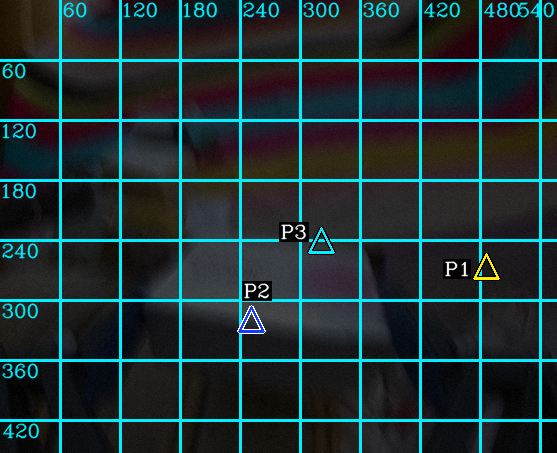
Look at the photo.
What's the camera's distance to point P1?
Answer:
approximately 28.6 cm
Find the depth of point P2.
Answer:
approximately 9.4 cm
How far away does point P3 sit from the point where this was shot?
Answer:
approximately 25.8 cm
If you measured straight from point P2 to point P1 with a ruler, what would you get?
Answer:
approximately 31.4 cm
